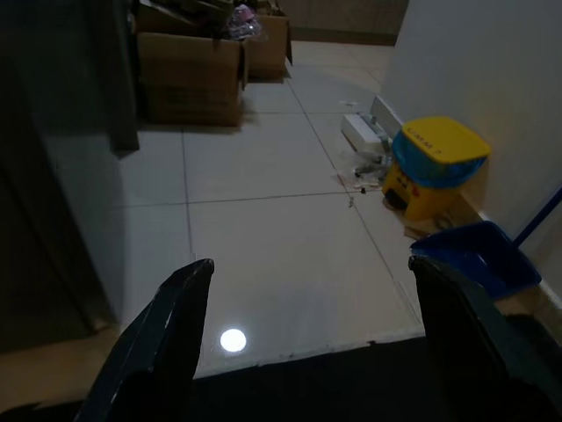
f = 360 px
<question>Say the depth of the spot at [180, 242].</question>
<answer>About 101.2 centimetres.</answer>
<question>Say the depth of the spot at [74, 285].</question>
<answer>About 63.0 centimetres.</answer>
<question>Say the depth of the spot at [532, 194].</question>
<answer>About 94.3 centimetres.</answer>
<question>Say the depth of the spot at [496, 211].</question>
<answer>About 106.2 centimetres.</answer>
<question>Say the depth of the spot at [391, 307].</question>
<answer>About 94.2 centimetres.</answer>
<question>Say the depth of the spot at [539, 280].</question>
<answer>About 92.1 centimetres.</answer>
